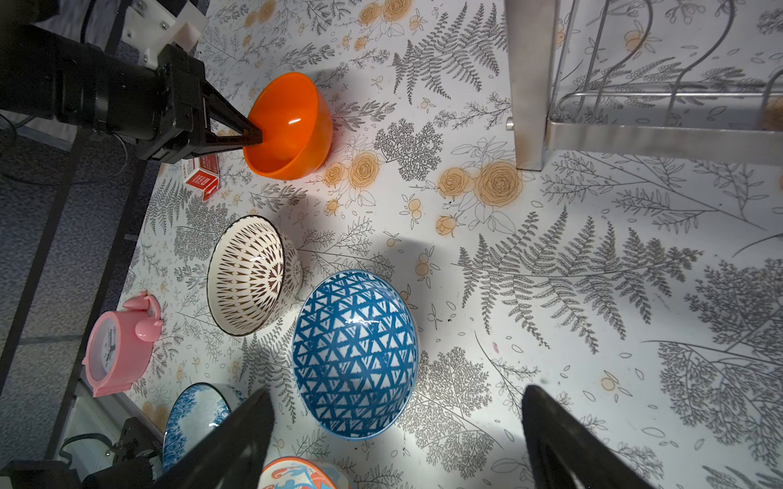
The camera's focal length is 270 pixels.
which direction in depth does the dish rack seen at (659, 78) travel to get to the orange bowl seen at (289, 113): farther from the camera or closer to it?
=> farther
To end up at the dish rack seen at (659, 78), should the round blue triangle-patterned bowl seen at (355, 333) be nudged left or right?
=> right
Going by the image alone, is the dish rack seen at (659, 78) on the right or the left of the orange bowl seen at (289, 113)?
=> right
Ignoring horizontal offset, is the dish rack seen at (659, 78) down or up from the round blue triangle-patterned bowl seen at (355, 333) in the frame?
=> up
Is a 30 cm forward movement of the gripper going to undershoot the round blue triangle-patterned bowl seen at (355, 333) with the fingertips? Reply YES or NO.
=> NO
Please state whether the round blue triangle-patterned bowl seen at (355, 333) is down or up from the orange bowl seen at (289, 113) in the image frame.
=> down
